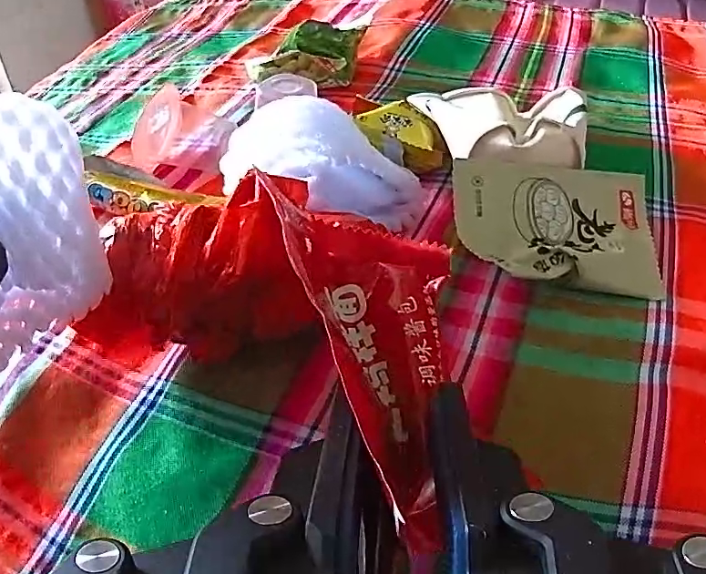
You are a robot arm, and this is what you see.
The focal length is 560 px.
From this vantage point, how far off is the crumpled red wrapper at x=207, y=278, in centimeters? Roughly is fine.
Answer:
16 centimeters
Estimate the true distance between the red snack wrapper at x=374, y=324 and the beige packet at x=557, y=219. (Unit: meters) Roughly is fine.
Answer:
0.11 meters
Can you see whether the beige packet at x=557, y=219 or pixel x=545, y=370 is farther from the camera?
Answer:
the beige packet at x=557, y=219
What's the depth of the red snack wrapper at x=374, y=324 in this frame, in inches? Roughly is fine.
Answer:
5 inches
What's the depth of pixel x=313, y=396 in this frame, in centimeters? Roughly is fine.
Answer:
18 centimeters
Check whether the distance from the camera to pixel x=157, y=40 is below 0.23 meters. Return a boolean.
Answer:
false
